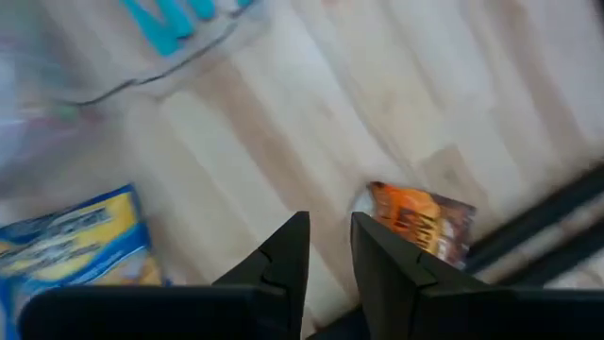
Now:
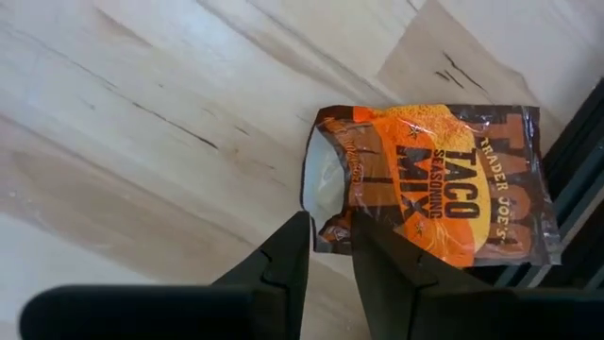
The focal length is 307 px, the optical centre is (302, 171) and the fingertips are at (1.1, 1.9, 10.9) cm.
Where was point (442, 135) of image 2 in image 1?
[422, 206]
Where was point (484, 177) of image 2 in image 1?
[437, 232]
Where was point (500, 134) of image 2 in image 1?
[451, 214]
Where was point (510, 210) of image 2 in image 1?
[444, 250]
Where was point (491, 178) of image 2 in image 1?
[440, 233]
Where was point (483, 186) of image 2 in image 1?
[435, 236]
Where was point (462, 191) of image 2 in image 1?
[424, 234]
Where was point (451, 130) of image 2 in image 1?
[428, 205]
